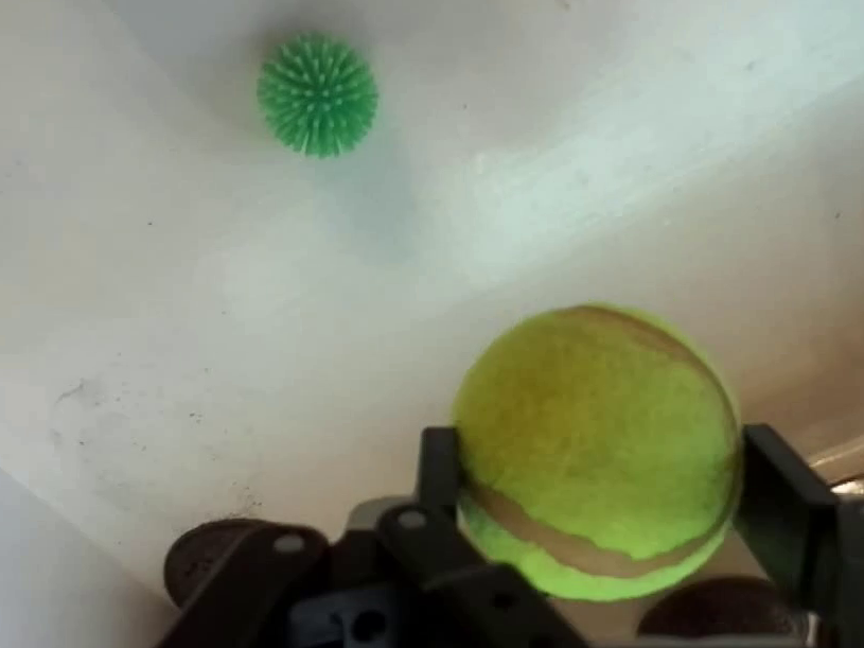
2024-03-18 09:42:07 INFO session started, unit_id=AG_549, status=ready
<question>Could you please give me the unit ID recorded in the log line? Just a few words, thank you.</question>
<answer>AG_549</answer>
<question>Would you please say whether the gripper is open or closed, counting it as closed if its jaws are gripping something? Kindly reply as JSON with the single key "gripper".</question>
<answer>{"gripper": "closed"}</answer>
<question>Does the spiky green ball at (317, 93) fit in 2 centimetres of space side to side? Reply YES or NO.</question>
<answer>NO</answer>
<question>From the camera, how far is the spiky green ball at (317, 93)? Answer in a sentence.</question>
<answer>It's roughly 24.0 centimetres from the lens.</answer>
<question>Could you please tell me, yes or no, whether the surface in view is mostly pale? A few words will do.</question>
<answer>Yes, it's mostly pale.</answer>
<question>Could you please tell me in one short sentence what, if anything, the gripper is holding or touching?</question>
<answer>The gripper is holding a yellow-green tennis ball.</answer>
